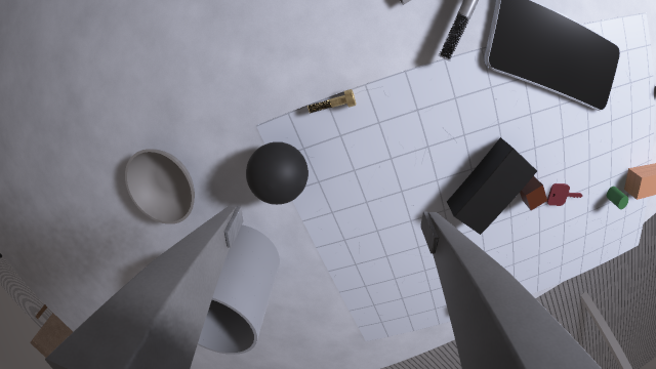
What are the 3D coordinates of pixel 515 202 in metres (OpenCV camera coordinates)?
(0.206, 0.020, 0.315)

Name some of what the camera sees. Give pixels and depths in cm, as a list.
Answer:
- block (491, 187): 27.6 cm
- cube (533, 194): 28.5 cm
- mug (241, 294): 27.4 cm
- ball (277, 173): 26.1 cm
- bolt (334, 101): 27.3 cm
- bowl (160, 186): 33.6 cm

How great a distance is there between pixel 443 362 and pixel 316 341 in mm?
1945

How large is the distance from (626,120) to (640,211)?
15.5cm

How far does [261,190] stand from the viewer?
26.7 cm

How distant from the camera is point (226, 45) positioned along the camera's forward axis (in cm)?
26.7

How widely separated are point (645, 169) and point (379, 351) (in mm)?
457

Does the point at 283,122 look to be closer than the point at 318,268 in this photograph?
Yes

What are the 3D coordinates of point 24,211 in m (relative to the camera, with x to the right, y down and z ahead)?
(-0.542, 0.048, 0.393)

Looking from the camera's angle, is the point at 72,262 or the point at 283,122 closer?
the point at 283,122

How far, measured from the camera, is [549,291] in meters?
1.565

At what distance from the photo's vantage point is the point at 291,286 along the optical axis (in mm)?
391

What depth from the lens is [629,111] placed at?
250mm

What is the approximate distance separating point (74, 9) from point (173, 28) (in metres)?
0.149

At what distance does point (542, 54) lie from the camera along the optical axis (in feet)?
0.775

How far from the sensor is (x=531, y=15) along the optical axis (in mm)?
222

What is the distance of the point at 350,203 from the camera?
1.084 ft
